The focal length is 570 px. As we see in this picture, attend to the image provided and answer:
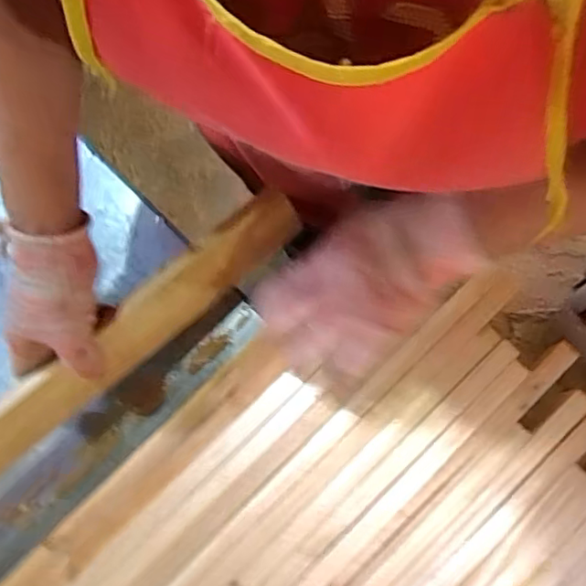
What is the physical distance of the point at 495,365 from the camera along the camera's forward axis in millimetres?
477

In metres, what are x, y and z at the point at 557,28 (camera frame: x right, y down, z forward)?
(0.092, -0.088, 0.195)

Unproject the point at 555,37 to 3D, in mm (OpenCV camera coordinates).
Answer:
(93, -86, 197)

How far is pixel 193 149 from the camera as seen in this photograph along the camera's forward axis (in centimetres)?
154.8

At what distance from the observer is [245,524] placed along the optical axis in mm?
474

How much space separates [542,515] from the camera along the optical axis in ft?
1.452

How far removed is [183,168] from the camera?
1.524 m

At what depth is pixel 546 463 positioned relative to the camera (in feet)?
1.488

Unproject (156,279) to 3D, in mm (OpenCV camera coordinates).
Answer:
(-113, -7, 517)

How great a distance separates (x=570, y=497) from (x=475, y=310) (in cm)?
17.9

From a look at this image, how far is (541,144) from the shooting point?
0.824 ft

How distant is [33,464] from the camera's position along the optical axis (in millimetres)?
554

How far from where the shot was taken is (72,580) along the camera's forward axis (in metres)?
0.492
